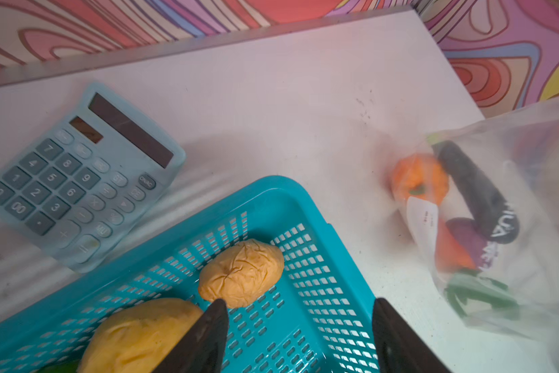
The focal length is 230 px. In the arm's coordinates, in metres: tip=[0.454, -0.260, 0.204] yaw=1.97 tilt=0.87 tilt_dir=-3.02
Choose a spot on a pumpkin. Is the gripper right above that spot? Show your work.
Pumpkin: pixel (420, 178)
Spot straight below the gripper: (253, 293)
Offset right in the picture: about 0.211 m
Offset up in the picture: about 0.129 m
Picture right, in the arm's axes = (cos(yaw), sin(yaw)) = (cos(1.97), sin(1.97)) = (-0.389, 0.921)
Picture up, in the arm's axes = (-sin(yaw), cos(yaw)) = (-0.921, -0.389)
Move = offset right * picture right + offset up * picture up = 0.211 * (-0.389, 0.921) + 0.129 * (-0.921, -0.389) = (-0.201, 0.144) m
Target = tip + move = (0.454, -0.260) + (-0.201, 0.144) = (0.253, -0.116) m
Length of the move = sqrt((-0.201)^2 + 0.144^2) = 0.247 m
Lined up (within 0.02 m)? 0.247 >= 0.02, so no
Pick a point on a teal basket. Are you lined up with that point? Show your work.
Teal basket: pixel (290, 195)
Spot straight below the gripper: (253, 293)
Offset right in the picture: about 0.019 m
Offset up in the picture: about 0.077 m
Picture right, in the arm's axes = (cos(yaw), sin(yaw)) = (cos(1.97), sin(1.97)) = (-0.389, 0.921)
Picture up, in the arm's axes = (-sin(yaw), cos(yaw)) = (-0.921, -0.389)
Move = offset right * picture right + offset up * picture up = 0.019 * (-0.389, 0.921) + 0.077 * (-0.921, -0.389) = (-0.078, -0.012) m
Target = tip + move = (0.454, -0.260) + (-0.078, -0.012) = (0.376, -0.272) m
Length of the move = sqrt((-0.078)^2 + (-0.012)^2) = 0.079 m
Lined up (within 0.02 m)? 0.079 >= 0.02, so no
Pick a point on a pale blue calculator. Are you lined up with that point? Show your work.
Pale blue calculator: pixel (79, 174)
Spot straight below the gripper: (253, 293)
Offset right in the picture: about -0.172 m
Offset up in the picture: about 0.103 m
Picture right, in the arm's axes = (cos(yaw), sin(yaw)) = (cos(1.97), sin(1.97)) = (-0.389, 0.921)
Picture up, in the arm's axes = (-sin(yaw), cos(yaw)) = (-0.921, -0.389)
Move = offset right * picture right + offset up * picture up = -0.172 * (-0.389, 0.921) + 0.103 * (-0.921, -0.389) = (-0.028, -0.198) m
Target = tip + move = (0.454, -0.260) + (-0.028, -0.198) = (0.426, -0.458) m
Length of the move = sqrt((-0.028)^2 + (-0.198)^2) = 0.200 m
Lined up (within 0.02 m)? 0.200 >= 0.02, so no
